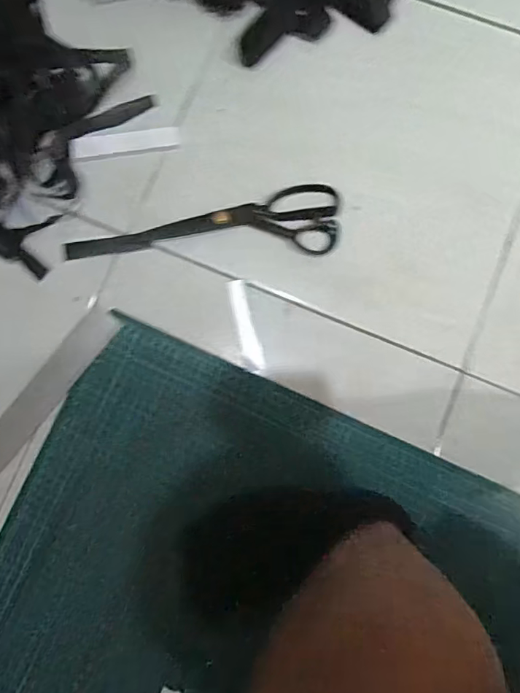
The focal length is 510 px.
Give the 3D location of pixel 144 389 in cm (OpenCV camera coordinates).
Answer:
(-12.6, 4.6, 55.3)

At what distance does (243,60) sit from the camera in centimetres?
57.2

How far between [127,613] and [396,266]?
18.24 inches

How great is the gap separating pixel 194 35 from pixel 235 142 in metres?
0.133

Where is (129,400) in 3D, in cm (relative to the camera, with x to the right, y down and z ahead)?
(-14.2, 5.8, 55.2)

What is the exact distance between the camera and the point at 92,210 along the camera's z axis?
1.822 ft

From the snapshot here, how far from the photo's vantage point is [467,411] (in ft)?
1.848

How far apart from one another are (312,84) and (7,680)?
2.379 feet

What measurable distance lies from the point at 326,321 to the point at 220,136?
245mm

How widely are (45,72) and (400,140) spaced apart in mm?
415

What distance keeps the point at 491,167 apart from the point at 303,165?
0.682 ft

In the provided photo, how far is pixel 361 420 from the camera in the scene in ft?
1.798

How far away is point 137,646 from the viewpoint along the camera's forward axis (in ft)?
1.770

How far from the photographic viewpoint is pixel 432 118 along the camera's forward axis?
58.0 cm

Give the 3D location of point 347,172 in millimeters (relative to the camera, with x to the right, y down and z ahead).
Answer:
(99, -198, 570)

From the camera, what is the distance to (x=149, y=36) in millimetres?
559

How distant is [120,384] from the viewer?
555mm

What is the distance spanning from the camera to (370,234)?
1.841ft
